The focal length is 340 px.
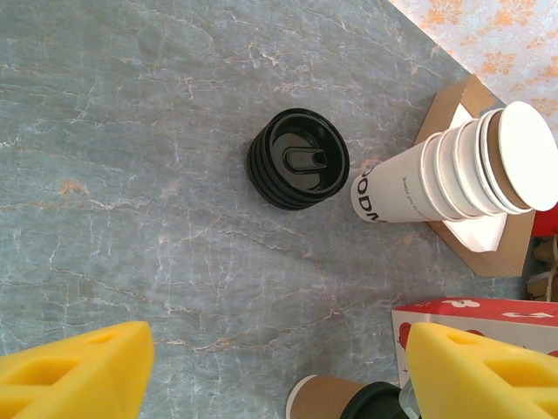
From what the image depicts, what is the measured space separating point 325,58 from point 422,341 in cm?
40.6

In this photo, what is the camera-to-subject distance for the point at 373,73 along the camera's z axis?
0.464 m

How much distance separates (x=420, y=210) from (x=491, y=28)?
15.32 inches

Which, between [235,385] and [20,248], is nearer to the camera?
[20,248]

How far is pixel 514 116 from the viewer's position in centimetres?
26.2

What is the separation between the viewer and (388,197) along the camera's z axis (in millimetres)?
350

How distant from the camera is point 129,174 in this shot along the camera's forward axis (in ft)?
0.947

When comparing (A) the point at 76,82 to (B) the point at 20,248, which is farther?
(A) the point at 76,82

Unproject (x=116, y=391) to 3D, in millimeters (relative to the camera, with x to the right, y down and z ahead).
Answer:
(-35, 40, 75)

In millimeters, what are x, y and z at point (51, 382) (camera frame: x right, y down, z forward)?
(-47, 37, 72)

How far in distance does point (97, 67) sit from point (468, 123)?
1.044 ft

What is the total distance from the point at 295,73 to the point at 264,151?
0.148 m

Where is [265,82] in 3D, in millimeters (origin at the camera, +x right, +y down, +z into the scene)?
(-10, -139, 372)

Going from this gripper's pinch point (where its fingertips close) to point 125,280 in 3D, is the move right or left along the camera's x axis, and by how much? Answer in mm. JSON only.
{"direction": "left", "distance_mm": 121}

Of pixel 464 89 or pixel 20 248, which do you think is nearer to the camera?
pixel 20 248

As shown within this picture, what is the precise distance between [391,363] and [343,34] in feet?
1.360

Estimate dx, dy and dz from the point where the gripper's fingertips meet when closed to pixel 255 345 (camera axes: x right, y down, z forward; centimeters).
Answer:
(-1.9, 9.1, 22.5)

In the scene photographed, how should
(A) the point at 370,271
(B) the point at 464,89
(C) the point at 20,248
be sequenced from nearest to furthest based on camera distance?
(C) the point at 20,248
(A) the point at 370,271
(B) the point at 464,89

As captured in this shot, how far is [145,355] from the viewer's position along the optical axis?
3.53 inches

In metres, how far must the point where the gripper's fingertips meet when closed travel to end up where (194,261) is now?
0.222

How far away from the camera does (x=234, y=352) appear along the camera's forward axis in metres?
0.307

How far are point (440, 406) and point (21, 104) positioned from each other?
319 mm

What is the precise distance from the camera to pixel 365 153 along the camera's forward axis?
0.431 m

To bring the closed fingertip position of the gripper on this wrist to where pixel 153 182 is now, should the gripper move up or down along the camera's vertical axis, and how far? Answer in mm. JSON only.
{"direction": "up", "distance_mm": 59}

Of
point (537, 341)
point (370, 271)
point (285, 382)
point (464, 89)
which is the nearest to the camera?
point (537, 341)

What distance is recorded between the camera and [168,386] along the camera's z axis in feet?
0.907

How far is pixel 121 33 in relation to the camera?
0.304 metres
